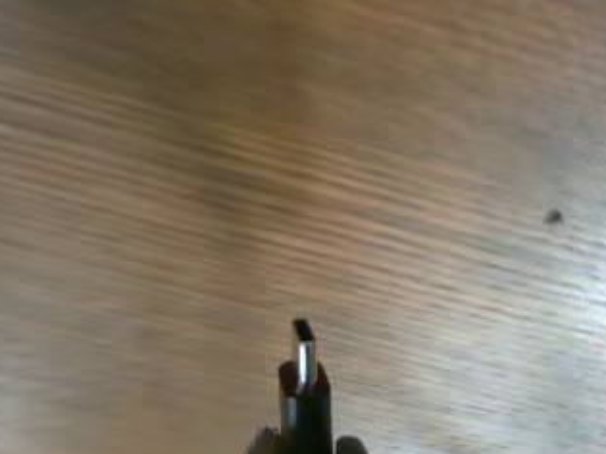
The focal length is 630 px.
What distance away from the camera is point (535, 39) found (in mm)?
91

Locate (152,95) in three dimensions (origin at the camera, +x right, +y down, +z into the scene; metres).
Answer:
(-0.024, -0.021, 0.101)

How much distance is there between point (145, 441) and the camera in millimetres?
146

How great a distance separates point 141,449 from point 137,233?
0.061m

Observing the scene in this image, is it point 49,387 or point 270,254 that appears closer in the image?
point 270,254

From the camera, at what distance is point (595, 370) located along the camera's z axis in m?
0.122

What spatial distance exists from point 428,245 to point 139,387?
0.234 feet

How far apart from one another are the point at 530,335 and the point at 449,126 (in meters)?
0.047

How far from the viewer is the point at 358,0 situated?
0.297ft

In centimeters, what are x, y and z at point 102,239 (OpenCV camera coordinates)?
(-3.7, 0.2, 11.7)

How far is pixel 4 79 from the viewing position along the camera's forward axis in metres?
0.102

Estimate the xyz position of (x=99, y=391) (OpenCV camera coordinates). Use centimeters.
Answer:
(-4.5, 3.6, 13.9)

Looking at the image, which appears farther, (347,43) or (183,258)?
(183,258)

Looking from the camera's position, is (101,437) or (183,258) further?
(101,437)

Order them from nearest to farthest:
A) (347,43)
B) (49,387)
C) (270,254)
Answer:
1. (347,43)
2. (270,254)
3. (49,387)

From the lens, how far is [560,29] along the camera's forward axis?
0.294ft

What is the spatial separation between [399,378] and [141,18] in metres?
0.083

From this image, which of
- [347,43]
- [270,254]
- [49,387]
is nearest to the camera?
[347,43]

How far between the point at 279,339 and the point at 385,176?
4.2 centimetres

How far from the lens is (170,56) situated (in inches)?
3.84

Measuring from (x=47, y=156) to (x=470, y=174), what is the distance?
7.2 cm

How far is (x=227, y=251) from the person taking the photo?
0.379ft

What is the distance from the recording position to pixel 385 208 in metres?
0.108
